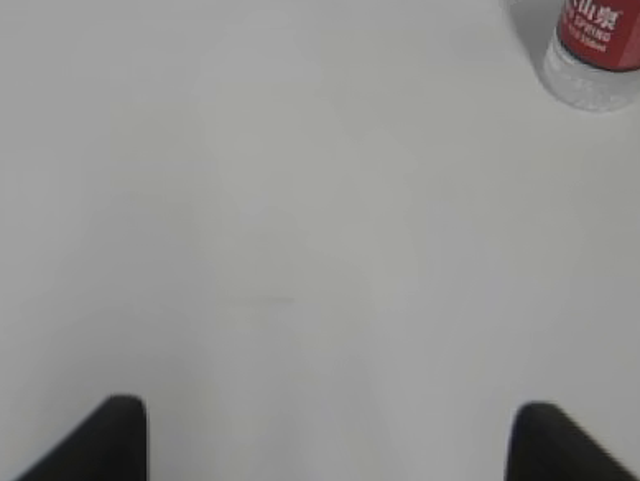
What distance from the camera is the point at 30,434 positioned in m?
0.344

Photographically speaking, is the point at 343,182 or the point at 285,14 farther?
the point at 285,14

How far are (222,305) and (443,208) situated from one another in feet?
0.421

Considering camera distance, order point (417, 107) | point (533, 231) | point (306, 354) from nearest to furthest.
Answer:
1. point (306, 354)
2. point (533, 231)
3. point (417, 107)

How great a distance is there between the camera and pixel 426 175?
0.443 m

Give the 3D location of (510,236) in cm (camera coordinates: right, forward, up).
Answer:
(9.8, 41.7, 0.2)

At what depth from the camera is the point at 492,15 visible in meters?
0.535

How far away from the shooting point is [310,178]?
0.439 metres

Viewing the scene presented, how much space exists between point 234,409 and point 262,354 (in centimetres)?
2.9

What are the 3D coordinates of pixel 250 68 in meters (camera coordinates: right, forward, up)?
(-0.043, 0.496, 0.106)

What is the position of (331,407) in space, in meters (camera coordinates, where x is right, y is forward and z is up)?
(0.005, 0.354, -0.073)

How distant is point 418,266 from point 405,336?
4.2 cm

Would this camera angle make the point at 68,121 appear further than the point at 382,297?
Yes

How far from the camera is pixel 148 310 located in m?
0.383

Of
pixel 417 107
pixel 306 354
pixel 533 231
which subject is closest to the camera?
pixel 306 354

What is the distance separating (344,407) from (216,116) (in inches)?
7.78

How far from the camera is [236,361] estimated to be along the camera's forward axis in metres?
0.368

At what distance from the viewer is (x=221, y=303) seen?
0.387 m

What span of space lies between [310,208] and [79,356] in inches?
5.40

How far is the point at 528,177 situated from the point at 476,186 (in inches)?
1.23

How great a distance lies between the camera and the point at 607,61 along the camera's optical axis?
0.450 meters

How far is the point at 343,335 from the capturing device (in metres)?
0.378
